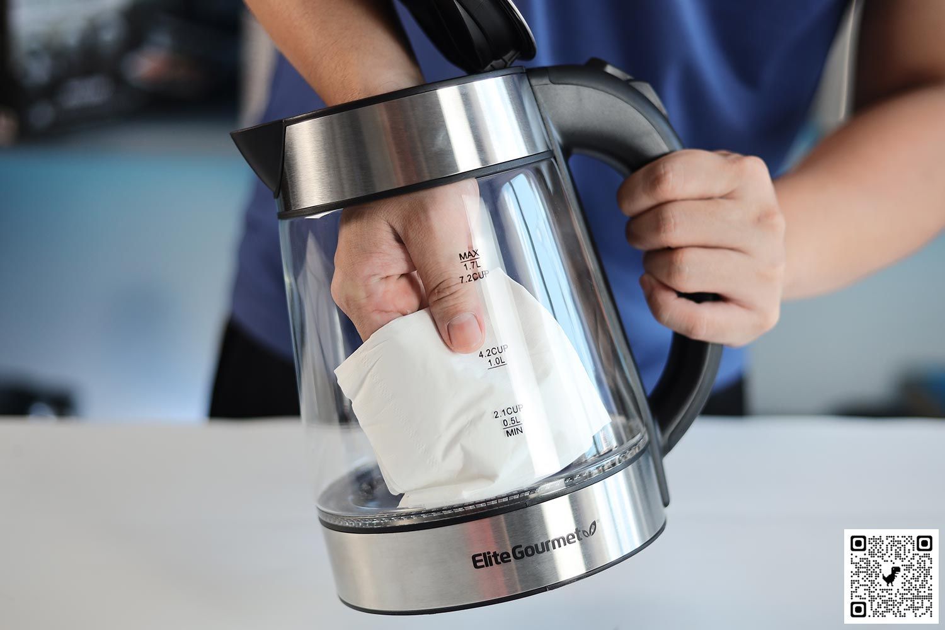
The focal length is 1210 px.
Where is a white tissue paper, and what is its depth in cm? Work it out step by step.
Location: (472, 402)
Opposite edges: (359, 418), (593, 385)
Apparent span = sqrt((593 - 359)^2 + (418 - 385)^2) = 236 px
Actual span: about 10.5 cm
Depth = focal length * actual span / apparent span = 1210 * 10.5 / 236 = 53.8 cm
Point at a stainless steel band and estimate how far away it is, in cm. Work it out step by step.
Location: (501, 549)
Opposite edges: (336, 586), (663, 509)
Apparent span = sqrt((663 - 336)^2 + (586 - 509)^2) = 336 px
Actual span: about 15.4 cm
Depth = focal length * actual span / apparent span = 1210 * 15.4 / 336 = 55.5 cm
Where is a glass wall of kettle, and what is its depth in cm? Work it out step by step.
Location: (479, 395)
Opposite edges: (309, 443), (604, 287)
Apparent span = sqrt((604 - 309)^2 + (443 - 287)^2) = 334 px
Actual span: about 15.3 cm
Depth = focal length * actual span / apparent span = 1210 * 15.3 / 334 = 55.4 cm
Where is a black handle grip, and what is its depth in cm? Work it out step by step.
Location: (627, 147)
Opposite edges: (588, 65), (693, 419)
Apparent span = sqrt((693 - 588)^2 + (419 - 65)^2) = 369 px
Actual span: about 18.4 cm
Depth = focal length * actual span / apparent span = 1210 * 18.4 / 369 = 60.3 cm
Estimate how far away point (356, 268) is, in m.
0.545
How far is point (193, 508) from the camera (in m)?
0.749
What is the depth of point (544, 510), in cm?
55.1
